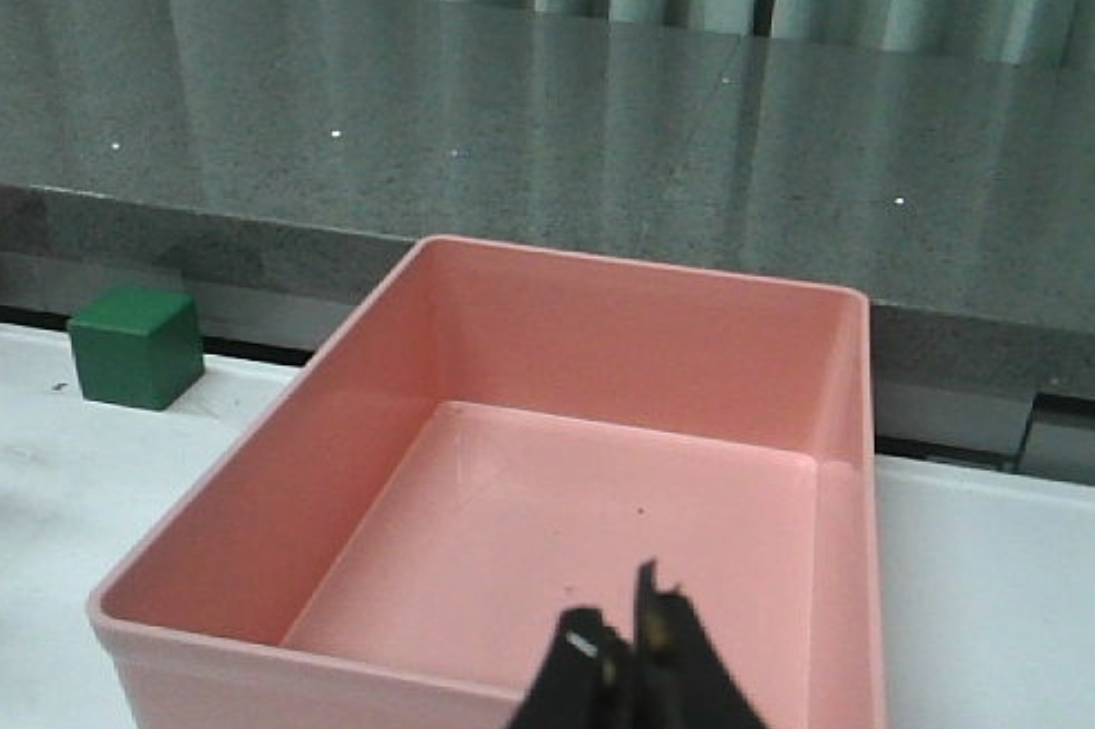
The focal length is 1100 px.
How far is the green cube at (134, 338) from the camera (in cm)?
62.5
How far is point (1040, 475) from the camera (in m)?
0.615
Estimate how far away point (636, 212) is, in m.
0.667
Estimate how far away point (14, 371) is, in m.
0.636
